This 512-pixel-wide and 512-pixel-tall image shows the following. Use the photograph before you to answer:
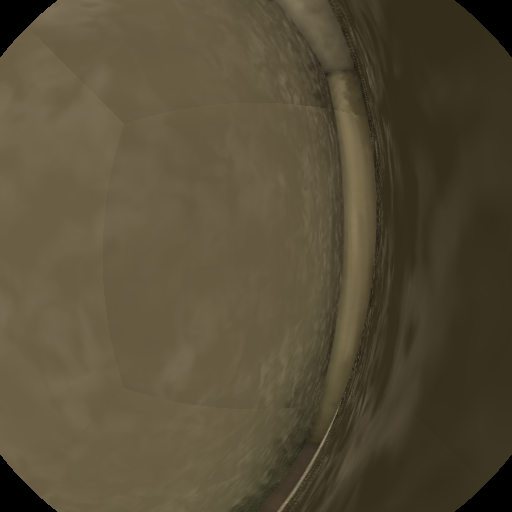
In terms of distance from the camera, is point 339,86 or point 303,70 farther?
point 339,86

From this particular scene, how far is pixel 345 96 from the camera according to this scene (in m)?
0.498

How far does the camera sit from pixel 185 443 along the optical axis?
11.6 cm

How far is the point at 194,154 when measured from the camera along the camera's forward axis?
0.380 ft

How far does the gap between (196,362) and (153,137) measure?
0.159 meters

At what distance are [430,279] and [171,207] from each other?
123mm

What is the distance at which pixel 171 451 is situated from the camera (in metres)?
0.101

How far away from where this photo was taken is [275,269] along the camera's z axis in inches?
8.89

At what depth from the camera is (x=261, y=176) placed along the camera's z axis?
7.29 inches

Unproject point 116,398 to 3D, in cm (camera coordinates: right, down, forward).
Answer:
(-8.5, 8.7, 7.4)

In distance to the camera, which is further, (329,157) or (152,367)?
(329,157)

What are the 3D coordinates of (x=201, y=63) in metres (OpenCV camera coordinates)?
(-0.044, -0.156, 0.099)

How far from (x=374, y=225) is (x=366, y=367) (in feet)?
1.923

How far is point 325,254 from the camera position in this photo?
429 mm

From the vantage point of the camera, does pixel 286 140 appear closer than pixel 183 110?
No

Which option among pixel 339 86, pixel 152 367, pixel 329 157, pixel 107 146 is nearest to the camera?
pixel 107 146

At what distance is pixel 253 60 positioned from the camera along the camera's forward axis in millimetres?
149

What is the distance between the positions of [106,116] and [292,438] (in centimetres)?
92.3

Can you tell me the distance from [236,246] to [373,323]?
17.7 cm

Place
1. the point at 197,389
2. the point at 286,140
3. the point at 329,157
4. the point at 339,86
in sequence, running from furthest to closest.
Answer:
the point at 339,86, the point at 329,157, the point at 286,140, the point at 197,389

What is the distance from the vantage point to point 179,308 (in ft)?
0.389

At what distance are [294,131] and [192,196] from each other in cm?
21.8

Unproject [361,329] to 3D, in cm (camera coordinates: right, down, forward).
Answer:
(43.6, 30.4, 68.6)
